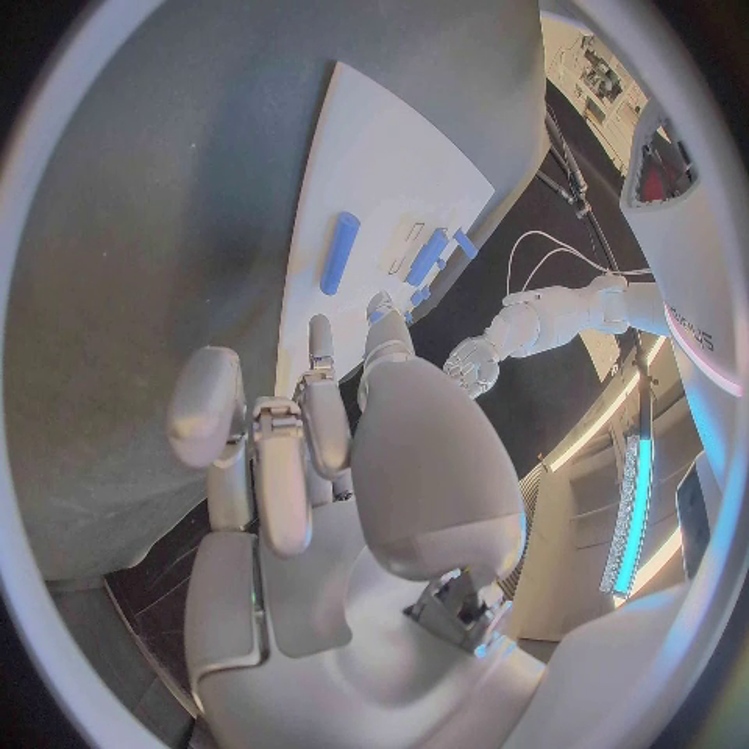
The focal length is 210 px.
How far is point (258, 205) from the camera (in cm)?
7.7
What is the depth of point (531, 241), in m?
0.556
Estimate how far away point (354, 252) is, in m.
0.154
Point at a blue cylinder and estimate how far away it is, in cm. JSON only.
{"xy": [347, 227], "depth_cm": 11.0}
